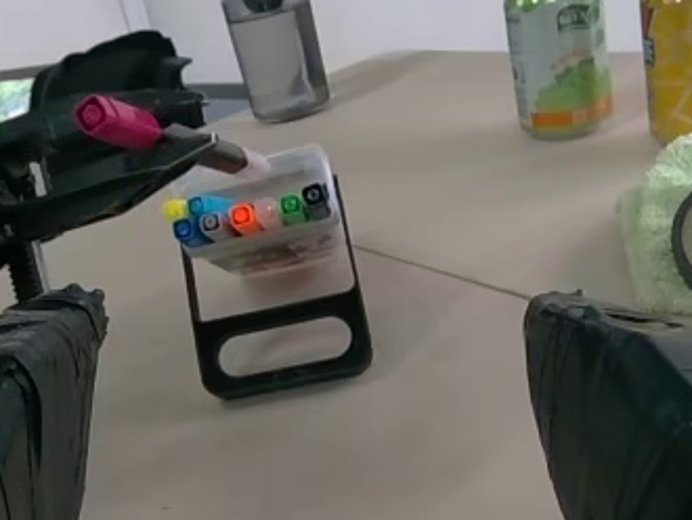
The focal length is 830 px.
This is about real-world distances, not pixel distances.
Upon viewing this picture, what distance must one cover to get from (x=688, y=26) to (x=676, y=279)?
174 millimetres

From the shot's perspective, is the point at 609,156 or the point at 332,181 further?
the point at 609,156

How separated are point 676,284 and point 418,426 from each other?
120 millimetres

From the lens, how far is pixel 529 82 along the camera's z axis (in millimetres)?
542

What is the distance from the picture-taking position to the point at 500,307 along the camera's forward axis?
0.38m

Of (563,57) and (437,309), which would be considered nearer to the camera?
(437,309)

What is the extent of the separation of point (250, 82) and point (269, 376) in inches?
18.59

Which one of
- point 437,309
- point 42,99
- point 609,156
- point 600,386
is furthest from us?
point 609,156

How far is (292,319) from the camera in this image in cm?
35.8

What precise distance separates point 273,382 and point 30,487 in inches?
11.27

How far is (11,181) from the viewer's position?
0.868 feet

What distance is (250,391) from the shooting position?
0.35 meters

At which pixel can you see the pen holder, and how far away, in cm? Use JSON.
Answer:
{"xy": [273, 284], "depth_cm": 39.9}

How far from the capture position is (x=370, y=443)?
0.32 meters

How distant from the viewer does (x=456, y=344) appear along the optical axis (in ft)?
1.20

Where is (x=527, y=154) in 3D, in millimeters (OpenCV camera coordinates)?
(113, -67, 545)

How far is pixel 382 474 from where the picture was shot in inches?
11.82

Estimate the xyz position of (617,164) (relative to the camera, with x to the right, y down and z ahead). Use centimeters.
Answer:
(15.1, -5.4, 49.1)
